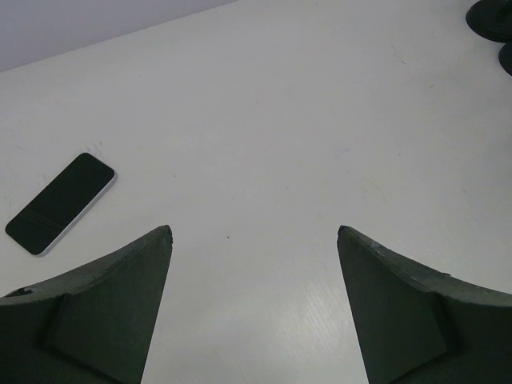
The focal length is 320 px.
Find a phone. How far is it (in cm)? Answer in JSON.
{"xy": [60, 202], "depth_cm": 41.8}
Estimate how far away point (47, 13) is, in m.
0.502
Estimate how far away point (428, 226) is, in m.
0.417
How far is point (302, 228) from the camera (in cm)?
41.5
